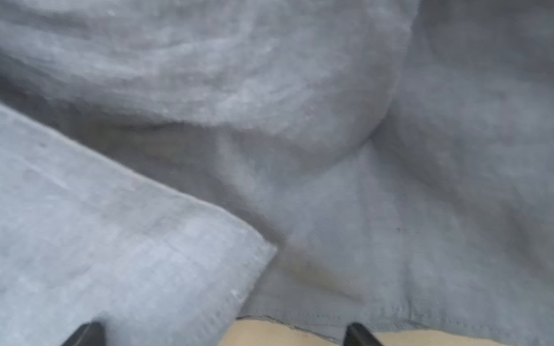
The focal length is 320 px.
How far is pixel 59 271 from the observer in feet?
0.278

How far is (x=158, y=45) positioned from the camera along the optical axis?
0.074 m

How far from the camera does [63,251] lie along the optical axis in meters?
0.085

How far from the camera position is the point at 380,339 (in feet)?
0.893

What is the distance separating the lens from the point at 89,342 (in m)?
0.082

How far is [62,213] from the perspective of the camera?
8.5cm

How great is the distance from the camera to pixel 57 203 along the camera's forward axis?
85 mm

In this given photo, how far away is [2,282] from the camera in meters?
0.080
